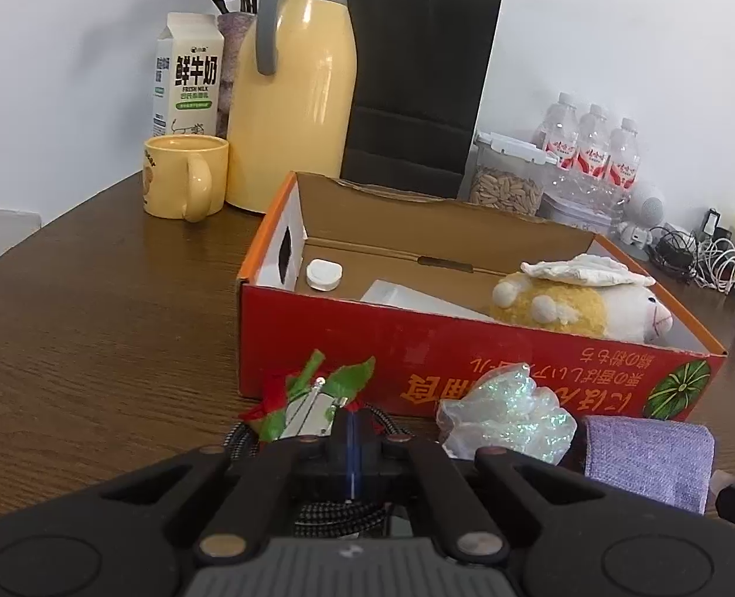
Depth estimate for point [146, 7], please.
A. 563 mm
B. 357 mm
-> A
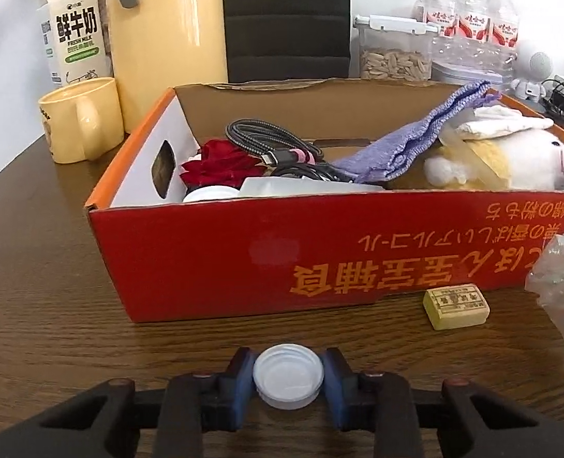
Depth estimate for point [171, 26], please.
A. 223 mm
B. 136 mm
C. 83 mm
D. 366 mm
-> D
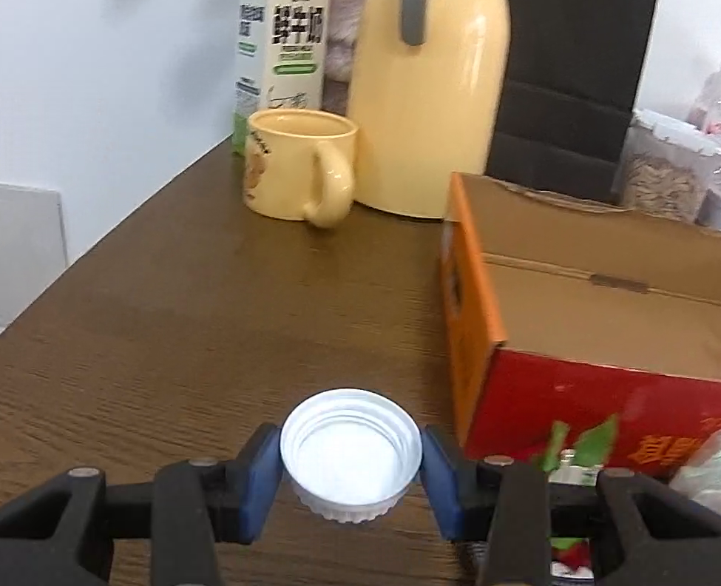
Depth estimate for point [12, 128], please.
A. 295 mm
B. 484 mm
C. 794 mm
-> C
